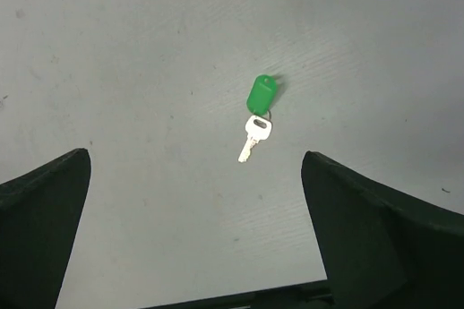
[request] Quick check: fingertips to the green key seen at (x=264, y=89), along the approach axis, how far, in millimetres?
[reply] 146 millimetres.
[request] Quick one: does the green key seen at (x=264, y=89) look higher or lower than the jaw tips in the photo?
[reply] Higher.
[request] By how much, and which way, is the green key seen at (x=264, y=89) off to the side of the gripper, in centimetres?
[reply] 6.1 centimetres right.
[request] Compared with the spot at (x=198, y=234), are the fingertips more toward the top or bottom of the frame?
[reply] Top.
